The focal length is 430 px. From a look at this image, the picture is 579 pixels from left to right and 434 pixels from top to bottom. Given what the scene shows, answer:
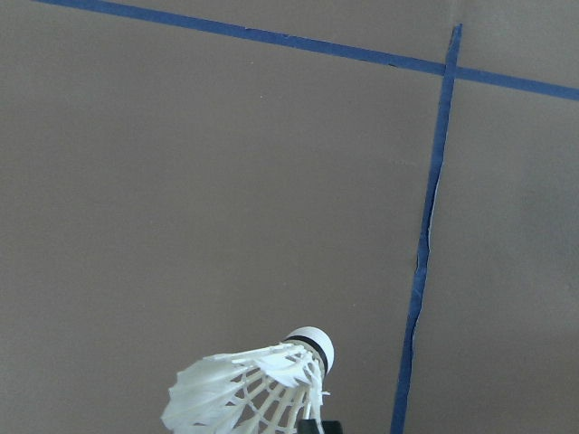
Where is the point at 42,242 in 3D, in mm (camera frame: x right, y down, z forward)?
(-192, 14, 331)

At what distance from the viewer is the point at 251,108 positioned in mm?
339

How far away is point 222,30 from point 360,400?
12.29 inches

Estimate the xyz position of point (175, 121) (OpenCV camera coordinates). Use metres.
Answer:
(-0.089, -0.082, 0.337)

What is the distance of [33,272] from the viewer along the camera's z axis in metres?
0.330

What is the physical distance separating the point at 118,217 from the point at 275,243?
12.5cm

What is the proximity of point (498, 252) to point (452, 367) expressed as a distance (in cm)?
9.7

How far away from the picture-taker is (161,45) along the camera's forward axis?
0.340 m

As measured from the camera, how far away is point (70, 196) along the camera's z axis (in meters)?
0.333

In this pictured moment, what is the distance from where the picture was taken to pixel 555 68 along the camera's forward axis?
0.346m

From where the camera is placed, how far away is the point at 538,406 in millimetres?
332

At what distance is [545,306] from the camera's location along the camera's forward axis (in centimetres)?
33.6

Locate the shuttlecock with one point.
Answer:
(252, 389)

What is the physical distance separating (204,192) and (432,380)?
0.757 feet

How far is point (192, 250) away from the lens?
1.092ft
